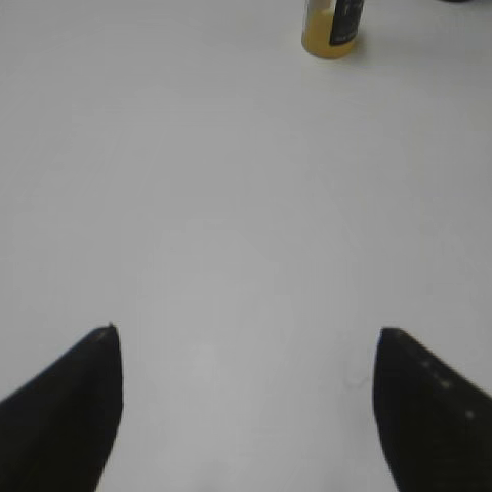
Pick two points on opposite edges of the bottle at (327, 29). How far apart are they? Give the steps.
Actual span ~ 4.6 cm
Endpoints: (303, 29), (357, 29)
Span in pixels = 357 - 303 = 54 px
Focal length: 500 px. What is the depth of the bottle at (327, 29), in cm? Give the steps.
Distance = focal length * actual span / span in pixels = 500 * 4.6 / 54 = 42.6 cm
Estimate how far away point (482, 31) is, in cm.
46.4
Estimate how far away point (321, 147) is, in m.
0.399
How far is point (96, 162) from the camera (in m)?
0.398
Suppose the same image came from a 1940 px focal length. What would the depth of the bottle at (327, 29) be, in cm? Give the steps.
Distance = focal length * actual span / span in pixels = 1940 * 4.6 / 54 = 165.3 cm
